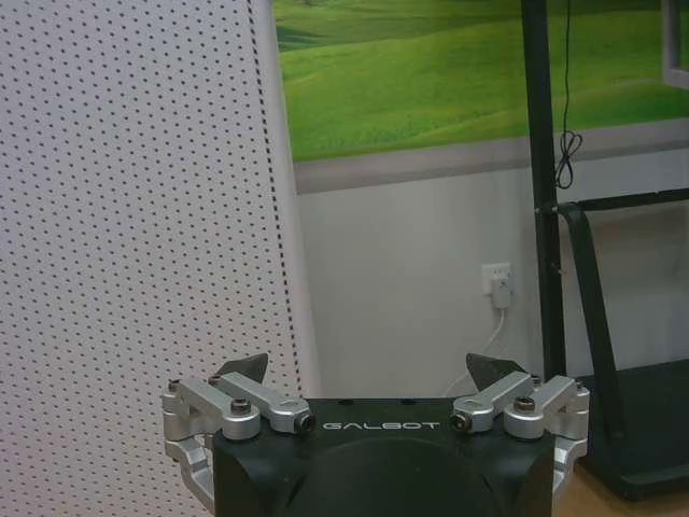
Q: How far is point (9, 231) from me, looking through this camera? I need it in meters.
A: 0.580 meters from the camera.
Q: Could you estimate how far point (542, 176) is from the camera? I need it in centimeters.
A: 101.8 centimeters.
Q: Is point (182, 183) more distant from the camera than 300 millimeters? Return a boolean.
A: True
